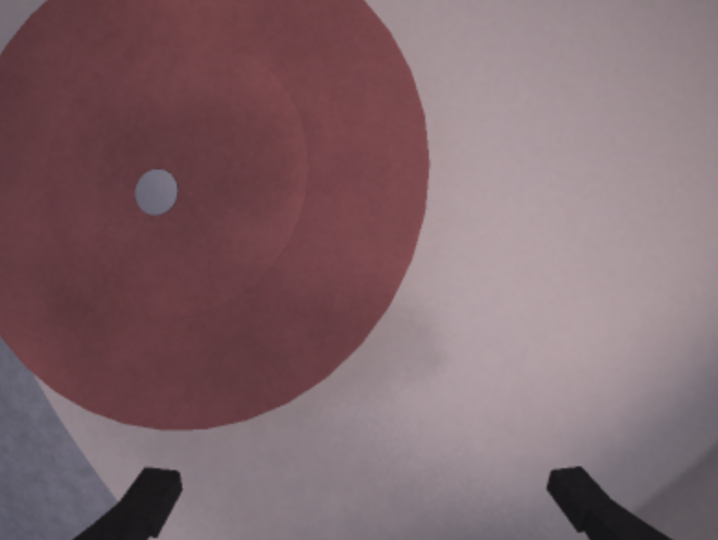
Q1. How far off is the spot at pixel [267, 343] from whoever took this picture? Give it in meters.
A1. Its depth is about 0.180 meters.

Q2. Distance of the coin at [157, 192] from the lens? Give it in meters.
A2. It's 0.177 meters away.

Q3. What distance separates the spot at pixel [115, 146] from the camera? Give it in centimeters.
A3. 17.5 centimeters from the camera.

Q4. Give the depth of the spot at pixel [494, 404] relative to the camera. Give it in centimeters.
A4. Looks like 20.2 centimeters.

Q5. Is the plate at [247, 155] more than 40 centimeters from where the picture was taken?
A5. no

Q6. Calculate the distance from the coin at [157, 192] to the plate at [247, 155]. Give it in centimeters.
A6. 4.2 centimeters

